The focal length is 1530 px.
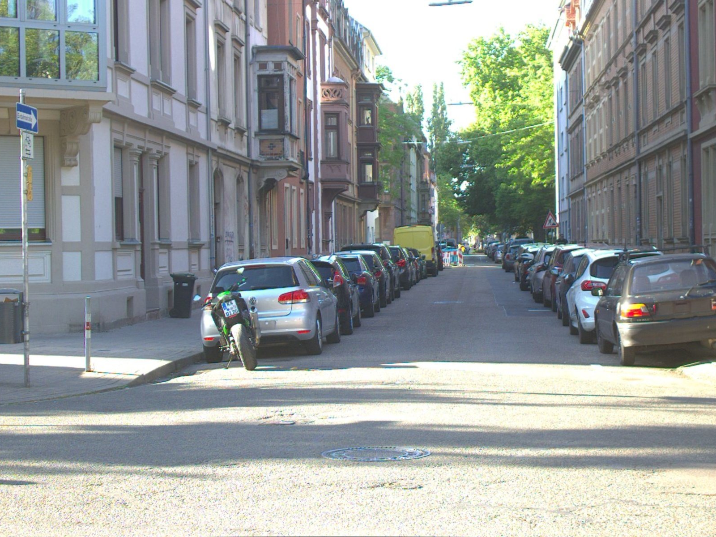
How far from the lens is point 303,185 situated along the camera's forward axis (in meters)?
54.7

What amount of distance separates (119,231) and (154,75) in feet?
14.5

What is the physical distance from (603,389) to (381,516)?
9.03 meters

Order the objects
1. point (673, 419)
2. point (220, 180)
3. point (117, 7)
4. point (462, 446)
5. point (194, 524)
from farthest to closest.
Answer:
1. point (220, 180)
2. point (117, 7)
3. point (673, 419)
4. point (462, 446)
5. point (194, 524)

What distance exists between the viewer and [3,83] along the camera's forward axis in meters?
24.1

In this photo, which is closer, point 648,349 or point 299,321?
point 648,349

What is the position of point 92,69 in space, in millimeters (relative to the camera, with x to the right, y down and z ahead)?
(-4332, -3224, 24949)

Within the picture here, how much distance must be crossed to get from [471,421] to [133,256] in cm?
1558

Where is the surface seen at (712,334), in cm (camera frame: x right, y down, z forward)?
(441, 82, 1917)

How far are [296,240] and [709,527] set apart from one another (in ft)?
145

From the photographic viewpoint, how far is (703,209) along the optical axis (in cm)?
4048

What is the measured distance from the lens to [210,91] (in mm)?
36739

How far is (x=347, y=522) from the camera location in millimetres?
8559

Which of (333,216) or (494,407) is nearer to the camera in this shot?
(494,407)

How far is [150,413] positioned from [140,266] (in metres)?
13.8

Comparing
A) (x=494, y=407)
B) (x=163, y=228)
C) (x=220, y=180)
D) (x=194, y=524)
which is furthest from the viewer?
(x=220, y=180)

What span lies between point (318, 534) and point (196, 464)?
121 inches

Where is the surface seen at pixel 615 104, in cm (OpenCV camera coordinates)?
(1105, -698, 6585)

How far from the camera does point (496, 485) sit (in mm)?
9723

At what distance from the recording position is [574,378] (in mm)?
18433

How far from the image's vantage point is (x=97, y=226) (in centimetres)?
2644

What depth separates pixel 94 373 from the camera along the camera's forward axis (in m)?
19.5

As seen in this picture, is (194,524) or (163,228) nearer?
(194,524)
